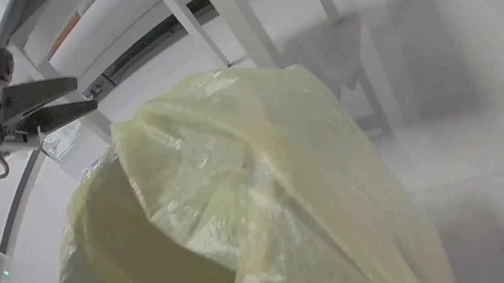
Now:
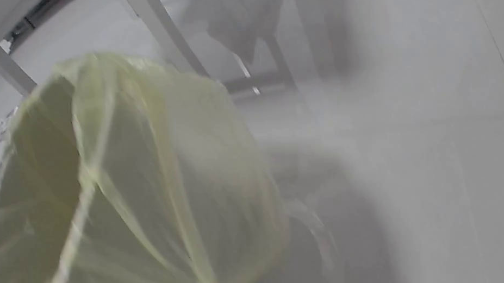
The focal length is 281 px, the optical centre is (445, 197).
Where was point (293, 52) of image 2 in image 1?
[410, 92]
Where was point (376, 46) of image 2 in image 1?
[499, 79]
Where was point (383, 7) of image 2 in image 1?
[492, 38]
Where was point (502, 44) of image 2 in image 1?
out of view
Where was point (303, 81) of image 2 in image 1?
[430, 122]
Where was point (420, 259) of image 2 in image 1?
out of view
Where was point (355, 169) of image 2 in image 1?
out of view
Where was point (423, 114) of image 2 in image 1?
out of view
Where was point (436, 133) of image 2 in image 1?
out of view
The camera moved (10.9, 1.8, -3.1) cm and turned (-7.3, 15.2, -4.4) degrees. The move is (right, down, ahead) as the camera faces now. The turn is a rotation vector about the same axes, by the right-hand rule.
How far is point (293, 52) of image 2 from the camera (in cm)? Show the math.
Match in image 1: (410, 92)
Lens distortion: too large to triangulate
Estimated depth: about 40.9 cm
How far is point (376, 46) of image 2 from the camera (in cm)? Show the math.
Match in image 1: (499, 79)
Lens distortion: too large to triangulate
Estimated depth: about 43.4 cm
